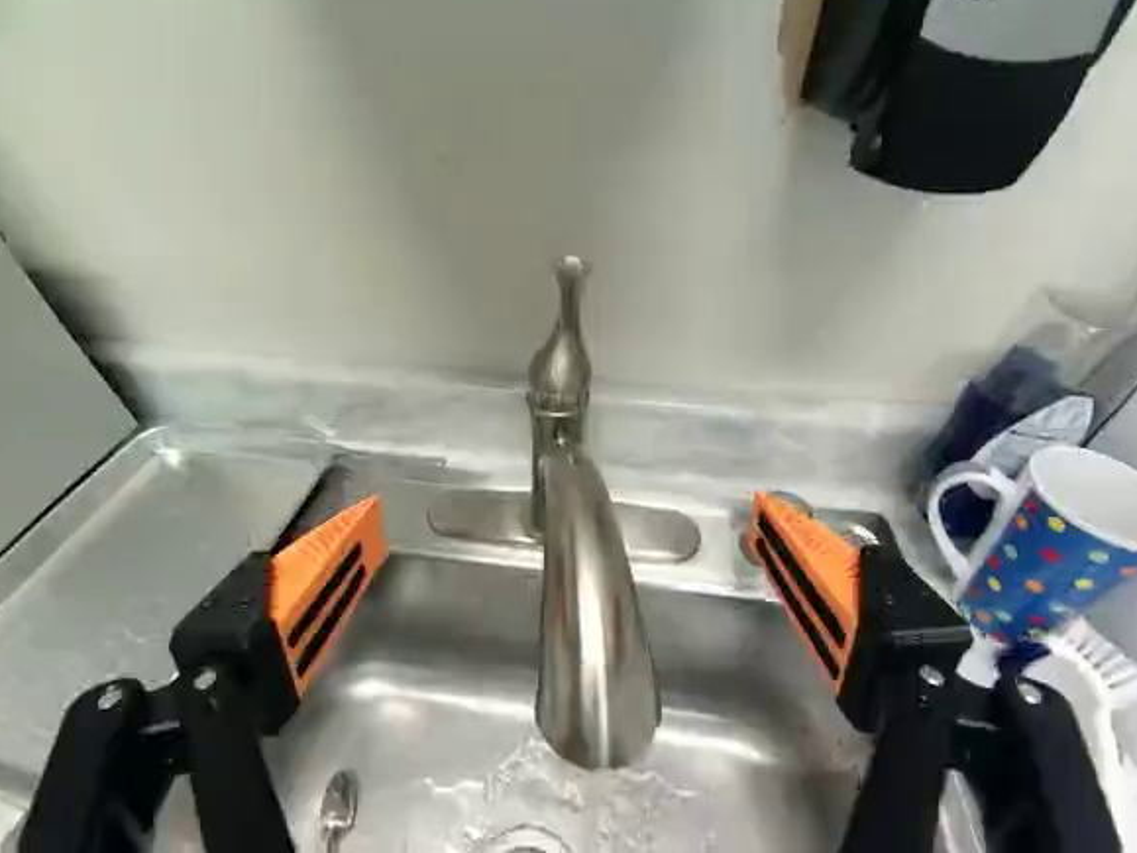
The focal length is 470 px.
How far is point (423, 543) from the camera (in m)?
0.442
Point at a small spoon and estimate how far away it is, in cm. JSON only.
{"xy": [340, 804], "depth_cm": 44.8}
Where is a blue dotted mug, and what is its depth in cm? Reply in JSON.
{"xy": [1067, 539], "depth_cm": 28.8}
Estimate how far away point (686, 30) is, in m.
0.287
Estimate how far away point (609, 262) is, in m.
0.390
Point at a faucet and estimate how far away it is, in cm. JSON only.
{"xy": [594, 647], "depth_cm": 18.2}
